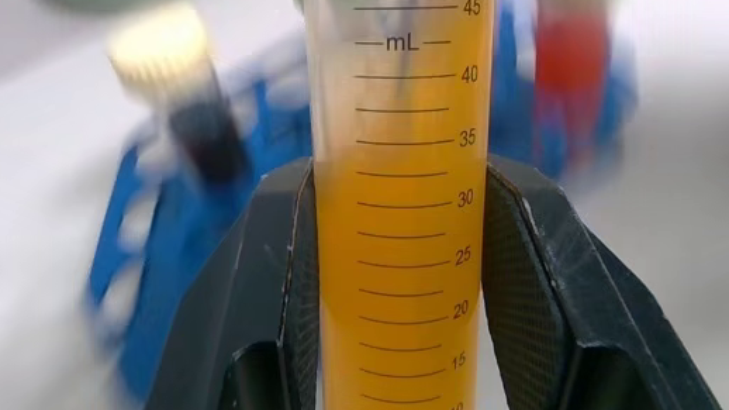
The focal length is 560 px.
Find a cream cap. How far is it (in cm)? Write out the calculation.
Location: (159, 55)
Opposite edges: (120, 78), (205, 36)
Size in pixels = √((205 - 120)² + (78 - 36)²) = 95 px
Real size ≈ 3.1 cm
Distance from the camera = focal length · real size / size in pixels = 560 · 3.1 / 95 = 18.3 cm
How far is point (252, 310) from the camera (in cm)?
6.1
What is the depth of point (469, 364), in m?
0.095
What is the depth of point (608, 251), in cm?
6.8
